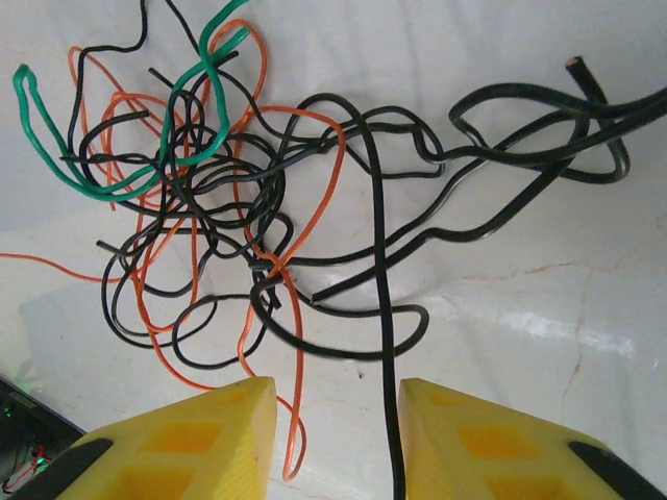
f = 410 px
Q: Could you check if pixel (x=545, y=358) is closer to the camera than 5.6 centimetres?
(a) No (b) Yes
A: a
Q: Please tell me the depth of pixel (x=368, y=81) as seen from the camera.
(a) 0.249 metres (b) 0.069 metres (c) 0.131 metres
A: c
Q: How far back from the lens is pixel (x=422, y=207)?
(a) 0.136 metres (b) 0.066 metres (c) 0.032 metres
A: a
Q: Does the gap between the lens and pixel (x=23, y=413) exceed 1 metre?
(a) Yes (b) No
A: b
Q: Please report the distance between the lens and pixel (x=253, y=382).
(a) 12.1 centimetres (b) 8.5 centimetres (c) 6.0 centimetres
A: b
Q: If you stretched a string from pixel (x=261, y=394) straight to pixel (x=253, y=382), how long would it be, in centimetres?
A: 0.5 centimetres
